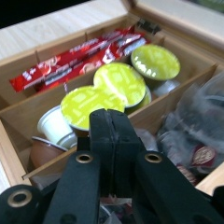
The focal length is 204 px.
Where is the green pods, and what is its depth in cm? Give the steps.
Pixel: (110, 84)
Endpoints: (99, 68), (144, 97)
Apparent size = sqrt((144 - 99)^2 + (97 - 68)^2) = 54 px
True size ≈ 5.4 cm
Distance = focal length * true size / apparent size = 204 * 5.4 / 54 = 20.4 cm
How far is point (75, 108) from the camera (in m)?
0.166
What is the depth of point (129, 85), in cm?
20.2
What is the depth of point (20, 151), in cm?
21.7
